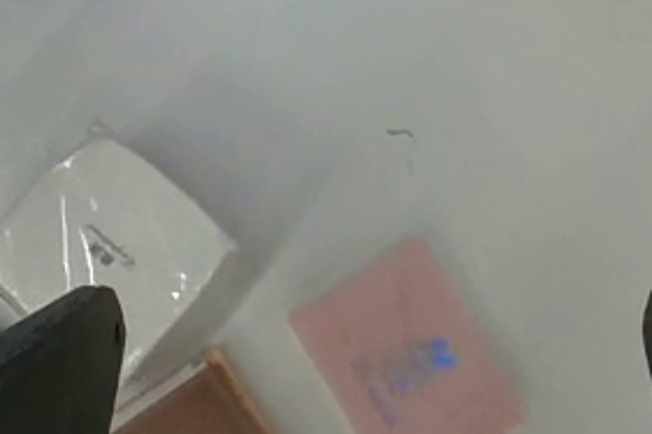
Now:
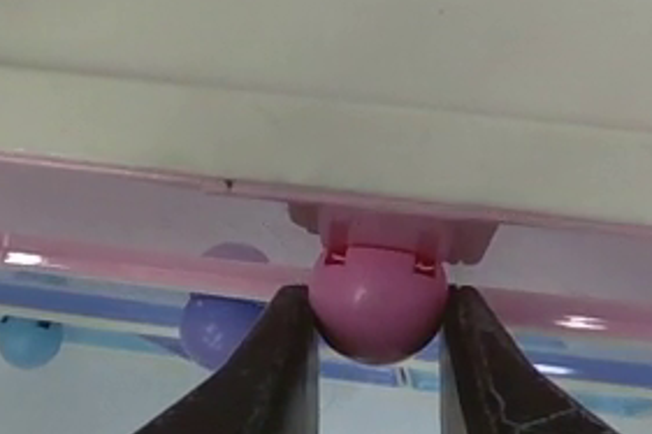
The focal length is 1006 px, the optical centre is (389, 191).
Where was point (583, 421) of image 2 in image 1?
on the gripper
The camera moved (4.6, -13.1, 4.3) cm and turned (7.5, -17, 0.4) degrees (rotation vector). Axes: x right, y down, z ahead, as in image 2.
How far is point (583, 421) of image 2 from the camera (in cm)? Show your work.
In image 1: it moves with the camera, so can't triangulate
Depth by eye ≈ 9.3 cm
